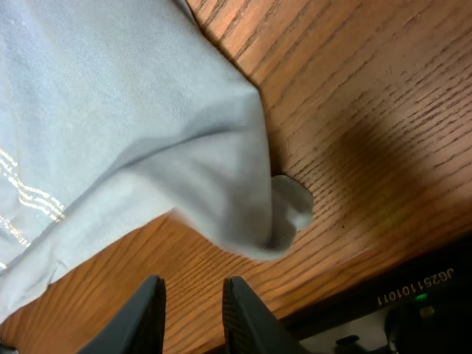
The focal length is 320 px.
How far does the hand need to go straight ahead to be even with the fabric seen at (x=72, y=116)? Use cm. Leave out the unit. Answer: 12.9
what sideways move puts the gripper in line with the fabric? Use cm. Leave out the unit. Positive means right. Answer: -7.8
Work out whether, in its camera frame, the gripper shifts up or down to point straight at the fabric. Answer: up
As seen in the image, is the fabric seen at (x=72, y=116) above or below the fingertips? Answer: above
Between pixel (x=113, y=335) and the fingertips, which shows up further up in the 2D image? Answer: the fingertips
